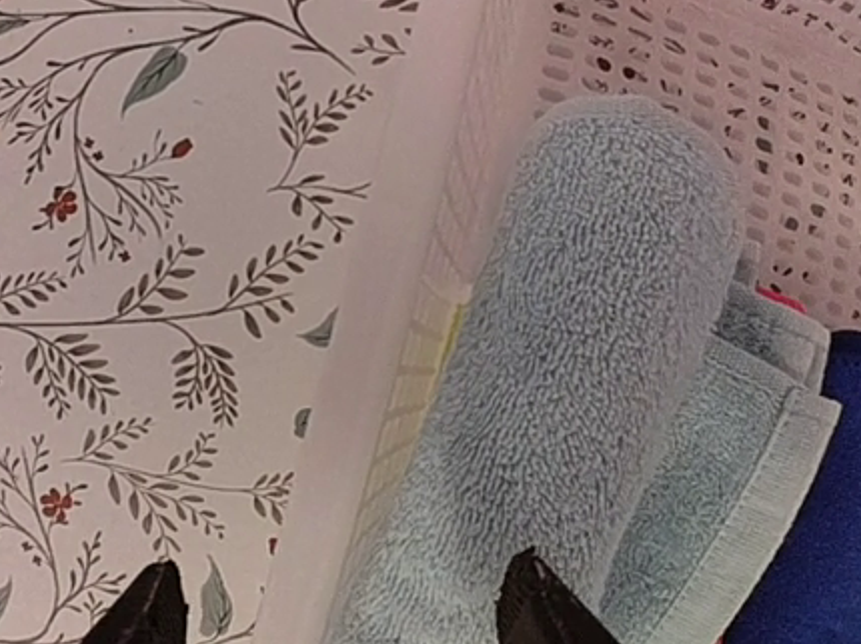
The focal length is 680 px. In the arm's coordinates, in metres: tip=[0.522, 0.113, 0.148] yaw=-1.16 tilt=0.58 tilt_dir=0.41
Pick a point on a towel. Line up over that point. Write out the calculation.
Towel: pixel (599, 293)
Where the gripper would land: (341, 534)
Gap right in the picture ≈ 0.052 m
Gap up in the picture ≈ 0.046 m
Picture right, in the arm's axes = (cos(yaw), sin(yaw)) = (cos(-1.16), sin(-1.16)) = (0.399, -0.917)
Picture up, in the arm's axes = (-sin(yaw), cos(yaw)) = (0.917, 0.399)
Move = gap right * picture right + gap up * picture up = 0.052 * (0.399, -0.917) + 0.046 * (0.917, 0.399) = (0.063, -0.029) m
New position = tip + move = (0.522, 0.113) + (0.063, -0.029) = (0.585, 0.084) m
Distance to move = sqrt(0.063^2 + (-0.029)^2) = 0.069 m
Lined up already (within 0.02 m)? 0.069 >= 0.02, so no
